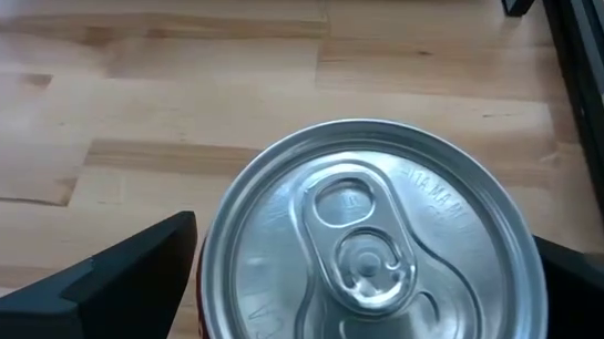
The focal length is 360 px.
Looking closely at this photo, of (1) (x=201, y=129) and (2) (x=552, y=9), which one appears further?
(2) (x=552, y=9)

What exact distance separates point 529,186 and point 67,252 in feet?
0.81

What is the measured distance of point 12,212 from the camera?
0.20 m

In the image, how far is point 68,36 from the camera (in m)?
0.25

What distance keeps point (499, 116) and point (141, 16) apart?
251mm

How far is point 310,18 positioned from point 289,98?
0.07 metres

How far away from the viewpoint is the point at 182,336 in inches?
6.53

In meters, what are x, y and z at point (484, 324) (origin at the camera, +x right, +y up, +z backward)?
(0.036, -0.030, -0.070)

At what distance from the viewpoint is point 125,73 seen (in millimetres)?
236

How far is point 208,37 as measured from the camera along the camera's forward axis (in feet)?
0.82

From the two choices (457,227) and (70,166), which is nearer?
(457,227)

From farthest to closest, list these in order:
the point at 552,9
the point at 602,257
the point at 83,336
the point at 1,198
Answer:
the point at 552,9, the point at 1,198, the point at 602,257, the point at 83,336

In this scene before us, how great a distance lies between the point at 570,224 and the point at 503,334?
0.15 m

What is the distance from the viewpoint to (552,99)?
21.9 cm

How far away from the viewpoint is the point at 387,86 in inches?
8.95

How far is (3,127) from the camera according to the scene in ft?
0.72

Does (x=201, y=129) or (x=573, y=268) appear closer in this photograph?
(x=573, y=268)

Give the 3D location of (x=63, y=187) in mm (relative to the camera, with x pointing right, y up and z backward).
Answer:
(-134, -10, -200)

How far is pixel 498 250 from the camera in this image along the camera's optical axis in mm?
75

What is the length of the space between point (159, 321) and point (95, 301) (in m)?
0.03

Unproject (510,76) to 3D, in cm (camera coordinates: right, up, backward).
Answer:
(13.2, 5.8, -22.7)

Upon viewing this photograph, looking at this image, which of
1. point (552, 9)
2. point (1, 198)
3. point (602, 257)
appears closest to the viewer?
point (602, 257)
